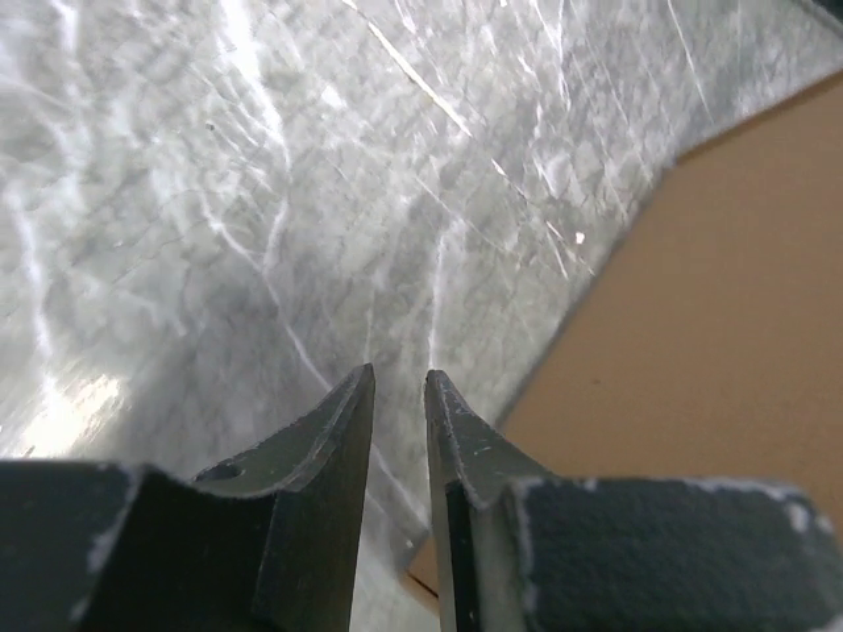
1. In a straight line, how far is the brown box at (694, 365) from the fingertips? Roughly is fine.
10 cm
